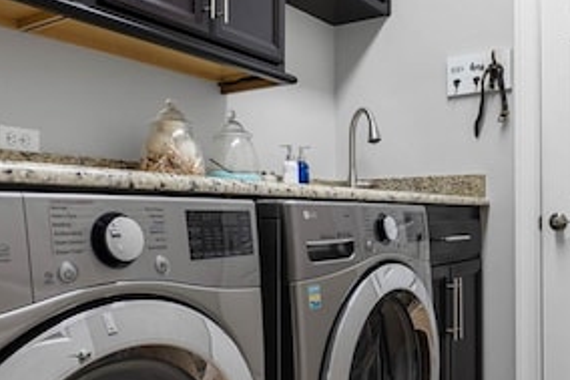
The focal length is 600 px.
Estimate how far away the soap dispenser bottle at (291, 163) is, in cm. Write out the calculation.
Edges: (290, 143), (290, 184)
Actual size ≈ 15.6 cm
Apparent size = 184 - 143 = 41 px
Depth = focal length × actual size / apparent size = 600 × 15.6 / 41 = 228.3 cm
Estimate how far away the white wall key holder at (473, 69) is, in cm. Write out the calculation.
Edges: (445, 77), (511, 69)
Actual size ≈ 26.8 cm
Apparent size = √((511 - 445)² + (77 - 69)²) = 66 px
Depth = focal length × actual size / apparent size = 600 × 26.8 / 66 = 243.6 cm
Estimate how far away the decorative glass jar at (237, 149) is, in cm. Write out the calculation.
Edges: (234, 111), (234, 178)
Actual size ≈ 23.1 cm
Apparent size = 178 - 111 = 67 px
Depth = focal length × actual size / apparent size = 600 × 23.1 / 67 = 206.9 cm
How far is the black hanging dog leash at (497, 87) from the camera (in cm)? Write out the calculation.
Edges: (490, 51), (480, 136)
Actual size ≈ 33.0 cm
Apparent size = √((490 - 480)² + (136 - 51)²) = 86 px
Depth = focal length × actual size / apparent size = 600 × 33.0 / 86 = 230.2 cm
